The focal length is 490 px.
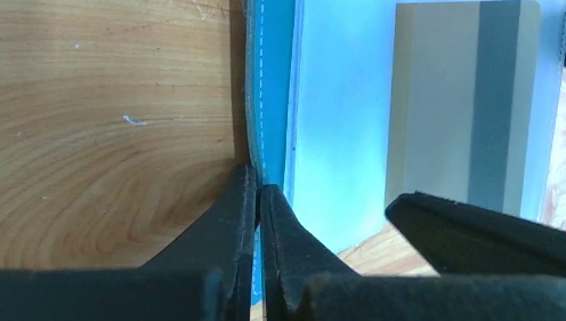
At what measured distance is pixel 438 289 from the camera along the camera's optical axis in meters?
0.037

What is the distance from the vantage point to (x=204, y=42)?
5.20 inches

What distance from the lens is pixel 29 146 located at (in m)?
0.101

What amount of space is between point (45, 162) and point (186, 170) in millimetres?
40

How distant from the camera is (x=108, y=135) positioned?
11.5cm

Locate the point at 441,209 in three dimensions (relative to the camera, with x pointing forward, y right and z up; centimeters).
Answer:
(11.5, 3.6, -1.1)

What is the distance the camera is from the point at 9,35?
9.4cm

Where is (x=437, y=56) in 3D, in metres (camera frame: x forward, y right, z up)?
(0.173, 0.054, 0.037)

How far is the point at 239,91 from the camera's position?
5.72 inches

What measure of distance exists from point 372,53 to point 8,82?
0.400 feet

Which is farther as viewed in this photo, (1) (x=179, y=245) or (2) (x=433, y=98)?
(2) (x=433, y=98)

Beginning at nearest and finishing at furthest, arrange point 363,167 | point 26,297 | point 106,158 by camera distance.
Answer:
point 26,297 → point 106,158 → point 363,167

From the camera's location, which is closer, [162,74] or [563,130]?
[162,74]

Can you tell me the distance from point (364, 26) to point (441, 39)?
0.087 feet

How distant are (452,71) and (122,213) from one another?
11.8 cm

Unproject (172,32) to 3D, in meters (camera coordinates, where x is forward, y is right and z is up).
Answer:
(0.123, -0.028, 0.033)

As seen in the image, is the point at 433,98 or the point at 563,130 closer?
the point at 433,98

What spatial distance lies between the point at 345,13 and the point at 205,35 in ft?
0.180

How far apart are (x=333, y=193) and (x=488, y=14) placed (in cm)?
7.9

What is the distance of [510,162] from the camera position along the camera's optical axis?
16.4 centimetres

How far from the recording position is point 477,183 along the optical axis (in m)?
0.170

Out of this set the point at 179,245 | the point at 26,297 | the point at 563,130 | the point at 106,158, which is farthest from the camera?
the point at 563,130

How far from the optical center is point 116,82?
0.374ft
